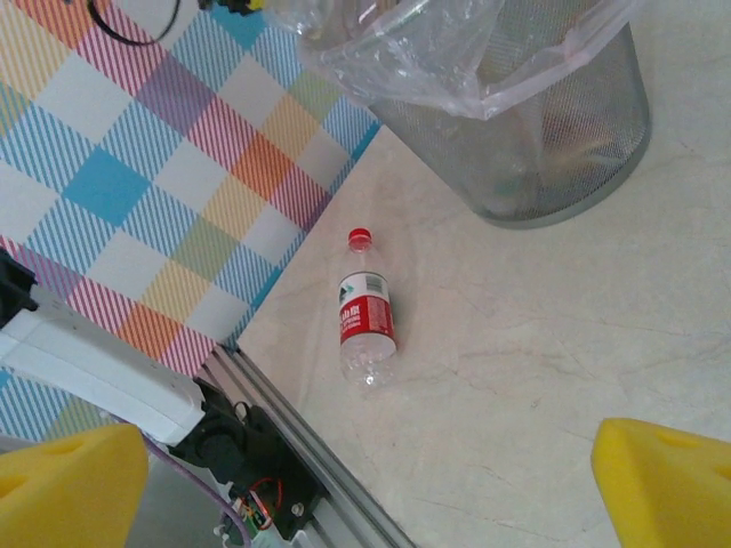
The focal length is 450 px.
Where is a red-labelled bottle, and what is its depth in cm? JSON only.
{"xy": [367, 320], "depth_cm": 50.2}
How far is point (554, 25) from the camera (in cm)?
31.6
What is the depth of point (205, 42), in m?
0.687
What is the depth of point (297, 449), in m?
0.552
